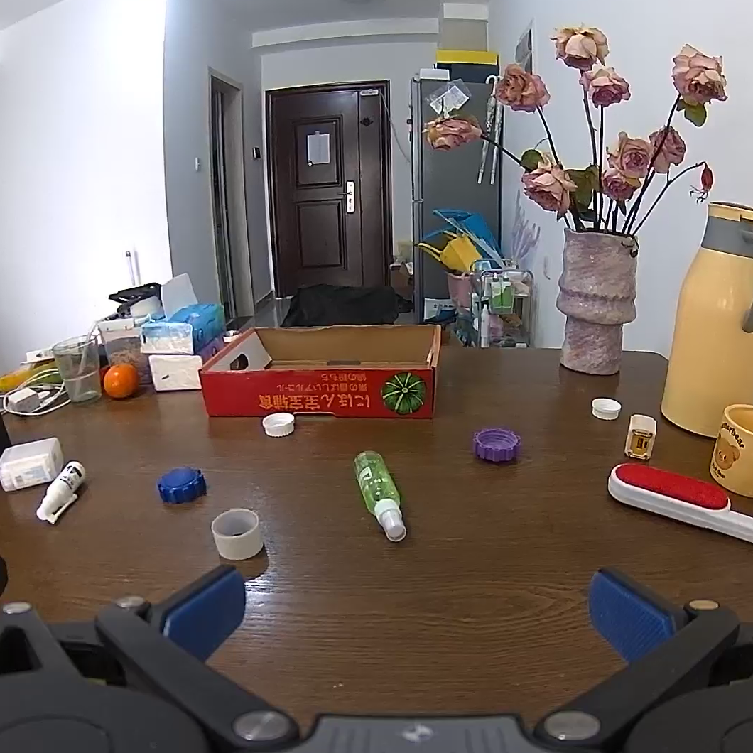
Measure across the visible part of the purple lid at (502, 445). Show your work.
Physical span ≈ 5.2 cm
Endpoints: (473, 445), (519, 445)
Span in pixels = 519 - 473 = 46 px
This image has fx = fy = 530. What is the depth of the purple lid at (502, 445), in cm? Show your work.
Depth = focal length * physical span / span in pixels = 530 * 5.2 / 46 = 59.9 cm
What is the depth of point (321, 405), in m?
0.698
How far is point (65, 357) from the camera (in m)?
0.743
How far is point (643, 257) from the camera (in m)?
1.168
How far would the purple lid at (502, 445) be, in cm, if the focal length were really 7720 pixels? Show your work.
Depth = focal length * physical span / span in pixels = 7720 * 5.2 / 46 = 872.7 cm
